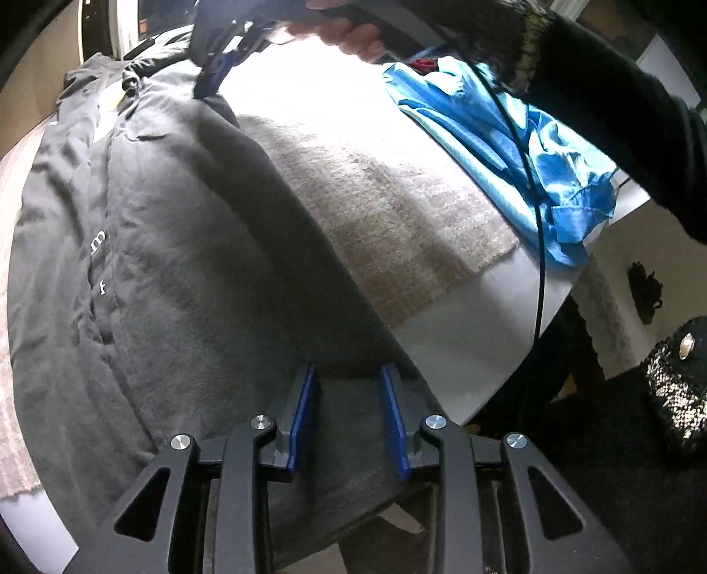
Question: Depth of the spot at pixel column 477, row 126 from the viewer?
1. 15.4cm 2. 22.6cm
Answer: 2

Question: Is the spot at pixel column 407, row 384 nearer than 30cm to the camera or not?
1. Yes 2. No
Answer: 1

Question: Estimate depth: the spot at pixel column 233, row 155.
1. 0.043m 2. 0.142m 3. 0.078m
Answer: 2

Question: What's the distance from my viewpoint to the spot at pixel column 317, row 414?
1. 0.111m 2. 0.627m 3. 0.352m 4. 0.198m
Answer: 1

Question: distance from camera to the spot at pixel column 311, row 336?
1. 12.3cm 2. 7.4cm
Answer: 1

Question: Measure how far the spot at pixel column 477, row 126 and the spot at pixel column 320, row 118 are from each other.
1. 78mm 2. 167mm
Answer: 2

